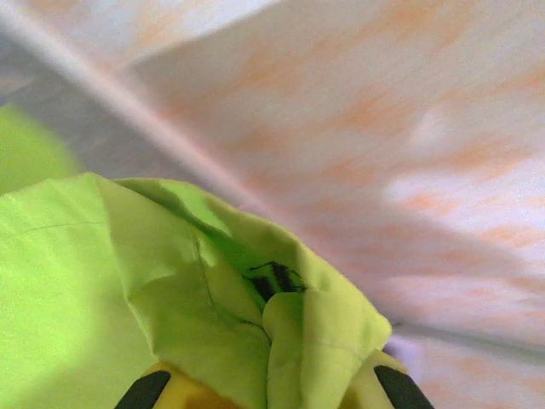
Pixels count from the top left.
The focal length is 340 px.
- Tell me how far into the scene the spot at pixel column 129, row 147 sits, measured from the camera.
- About 35.3 centimetres.
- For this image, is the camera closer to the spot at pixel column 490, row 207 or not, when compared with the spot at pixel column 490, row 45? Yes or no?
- No.
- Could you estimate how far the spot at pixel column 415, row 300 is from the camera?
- About 67.8 centimetres.
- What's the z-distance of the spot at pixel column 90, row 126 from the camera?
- About 32.6 centimetres.
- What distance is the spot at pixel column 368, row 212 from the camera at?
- About 42.0 centimetres.
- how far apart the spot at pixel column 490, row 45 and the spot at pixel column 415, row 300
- About 58.8 centimetres.
